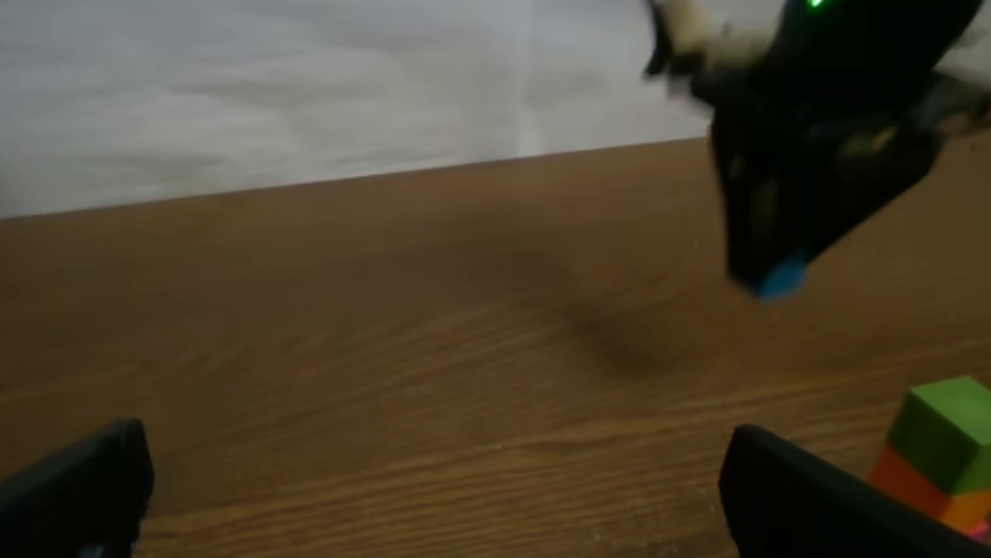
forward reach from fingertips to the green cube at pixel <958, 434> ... 0.095 m
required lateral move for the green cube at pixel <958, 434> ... right
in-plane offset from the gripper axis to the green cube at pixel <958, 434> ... 0.178 m to the right; 0.077 m down
